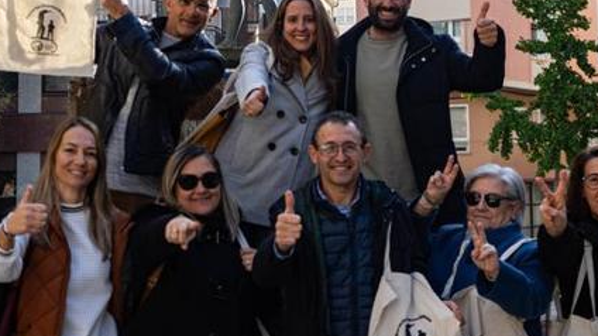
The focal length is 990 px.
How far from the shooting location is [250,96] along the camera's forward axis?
4217 millimetres

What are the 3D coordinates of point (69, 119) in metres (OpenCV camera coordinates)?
(-0.98, -0.21, 4.16)

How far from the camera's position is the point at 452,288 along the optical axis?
13.2 feet

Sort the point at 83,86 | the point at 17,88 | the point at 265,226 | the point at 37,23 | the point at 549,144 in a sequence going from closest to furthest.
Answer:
the point at 265,226 < the point at 37,23 < the point at 83,86 < the point at 549,144 < the point at 17,88

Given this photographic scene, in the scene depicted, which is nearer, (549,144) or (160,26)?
(160,26)

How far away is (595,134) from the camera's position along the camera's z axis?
74.3 ft

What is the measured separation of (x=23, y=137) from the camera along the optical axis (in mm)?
26733

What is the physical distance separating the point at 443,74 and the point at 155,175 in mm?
1473

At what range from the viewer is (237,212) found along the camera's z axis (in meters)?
4.13

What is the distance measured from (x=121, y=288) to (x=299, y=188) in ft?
2.91

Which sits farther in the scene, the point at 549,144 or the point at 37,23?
the point at 549,144

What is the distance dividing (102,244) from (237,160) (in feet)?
2.91

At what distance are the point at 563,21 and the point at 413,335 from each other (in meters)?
20.4

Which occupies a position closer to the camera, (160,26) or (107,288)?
(107,288)

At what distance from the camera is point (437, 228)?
4.43 m

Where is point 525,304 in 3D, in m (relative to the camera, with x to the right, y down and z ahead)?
(0.84, 0.50, 3.81)

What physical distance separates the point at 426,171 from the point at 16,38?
257 cm

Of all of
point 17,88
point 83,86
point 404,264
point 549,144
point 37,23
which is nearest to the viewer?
point 404,264

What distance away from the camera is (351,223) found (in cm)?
383

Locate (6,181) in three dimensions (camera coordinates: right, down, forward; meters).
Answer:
(-8.08, 0.39, 26.87)

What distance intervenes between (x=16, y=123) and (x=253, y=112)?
23.8m

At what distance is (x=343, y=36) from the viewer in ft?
16.1

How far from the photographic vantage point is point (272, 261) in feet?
11.9
